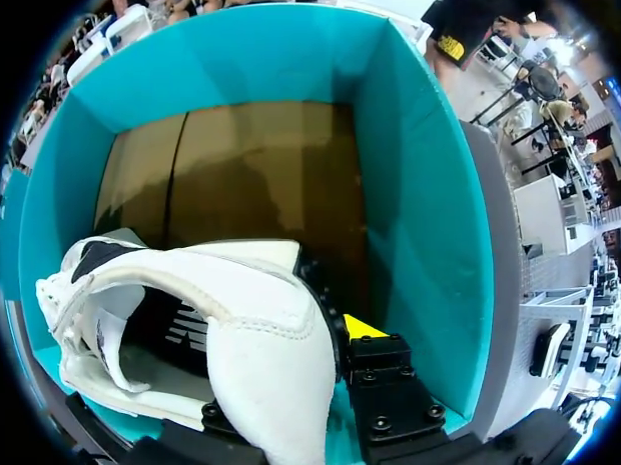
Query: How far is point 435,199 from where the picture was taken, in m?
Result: Approximately 0.102 m.
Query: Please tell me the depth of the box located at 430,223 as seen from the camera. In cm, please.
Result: Roughly 10.9 cm from the viewpoint.
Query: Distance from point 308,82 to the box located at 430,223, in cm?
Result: approx 19.5 cm
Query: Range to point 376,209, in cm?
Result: It's roughly 18.4 cm from the lens.
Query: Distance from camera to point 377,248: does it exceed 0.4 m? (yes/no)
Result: No.
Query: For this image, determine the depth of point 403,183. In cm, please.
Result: The depth is 13.6 cm.
